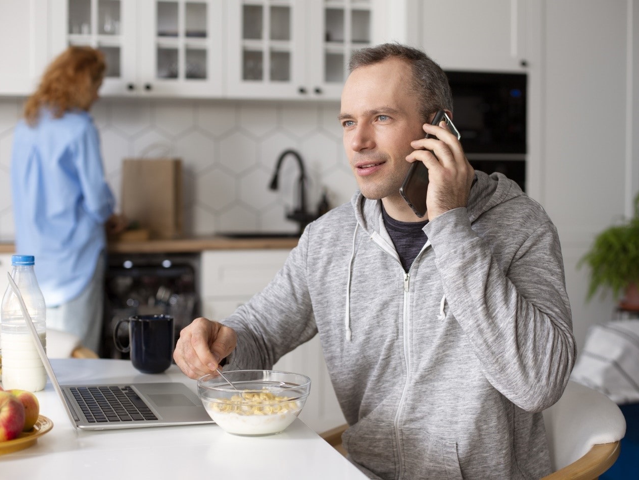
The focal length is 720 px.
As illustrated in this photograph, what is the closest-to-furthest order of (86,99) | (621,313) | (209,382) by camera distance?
(209,382) → (86,99) → (621,313)

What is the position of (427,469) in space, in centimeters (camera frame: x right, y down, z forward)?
(20, 43, 135)

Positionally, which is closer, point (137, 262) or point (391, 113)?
point (391, 113)

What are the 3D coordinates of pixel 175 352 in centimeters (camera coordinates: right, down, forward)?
(-25, 19, 123)

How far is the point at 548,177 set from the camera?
350 centimetres

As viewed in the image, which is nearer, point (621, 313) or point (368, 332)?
point (368, 332)

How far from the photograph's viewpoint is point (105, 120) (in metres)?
3.61

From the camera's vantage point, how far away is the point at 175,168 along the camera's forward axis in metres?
3.48

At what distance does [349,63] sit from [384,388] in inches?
26.7

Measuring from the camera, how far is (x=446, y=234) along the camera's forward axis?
3.86ft

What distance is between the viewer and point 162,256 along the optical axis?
11.0ft

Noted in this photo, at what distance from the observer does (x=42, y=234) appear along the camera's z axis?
297 centimetres

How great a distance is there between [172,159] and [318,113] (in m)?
0.82

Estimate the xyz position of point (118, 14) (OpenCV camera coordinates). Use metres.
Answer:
(-0.93, -1.04, 3.34)

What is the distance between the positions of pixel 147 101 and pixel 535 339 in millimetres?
2878

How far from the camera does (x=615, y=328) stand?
2.70 m

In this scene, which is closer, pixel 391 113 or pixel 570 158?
pixel 391 113

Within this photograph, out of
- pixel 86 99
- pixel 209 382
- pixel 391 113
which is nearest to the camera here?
pixel 209 382

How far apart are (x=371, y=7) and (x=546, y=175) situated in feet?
3.94

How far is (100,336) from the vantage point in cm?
310

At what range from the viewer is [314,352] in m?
3.21

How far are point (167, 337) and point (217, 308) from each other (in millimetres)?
1797

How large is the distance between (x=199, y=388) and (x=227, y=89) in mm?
2526
